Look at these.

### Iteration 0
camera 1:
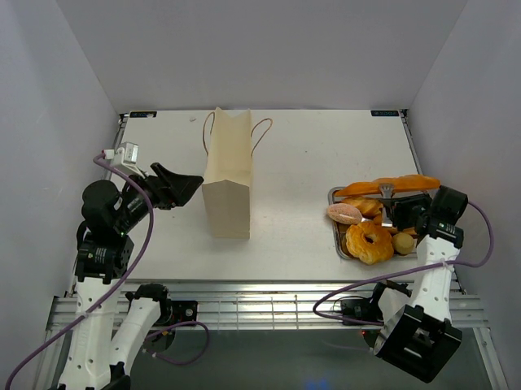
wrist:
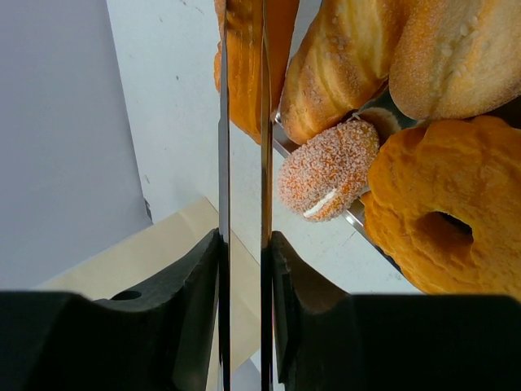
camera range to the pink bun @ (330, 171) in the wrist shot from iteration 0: 9.1 inches
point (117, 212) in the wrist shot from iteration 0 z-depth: 38.9 inches

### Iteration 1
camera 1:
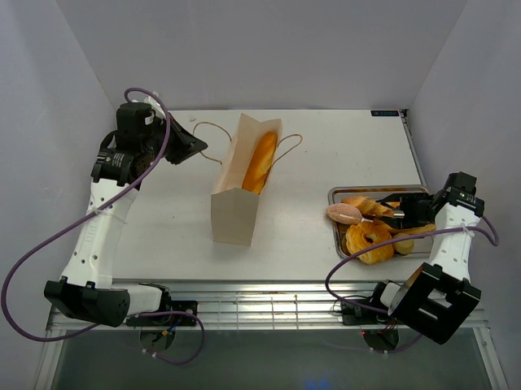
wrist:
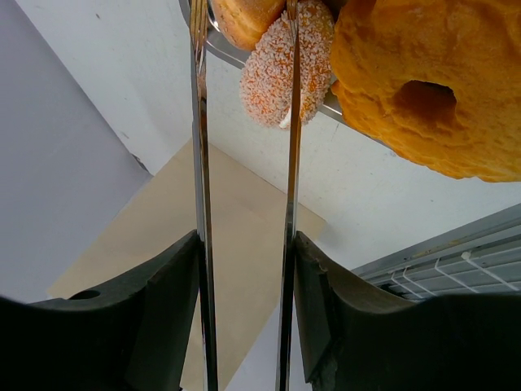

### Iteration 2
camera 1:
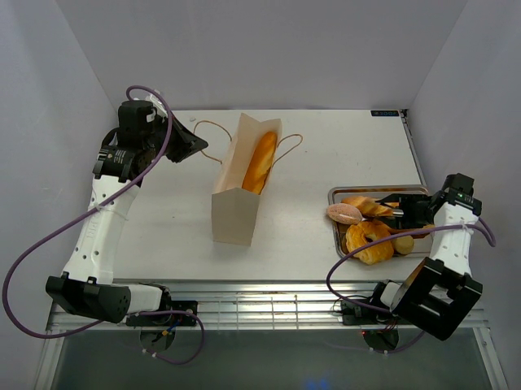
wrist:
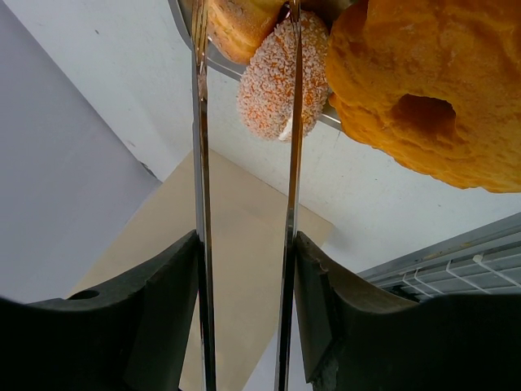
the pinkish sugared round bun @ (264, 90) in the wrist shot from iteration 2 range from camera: 8.1 inches
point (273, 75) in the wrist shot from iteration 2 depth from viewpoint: 7.8 inches
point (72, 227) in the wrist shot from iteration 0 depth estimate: 35.3 inches
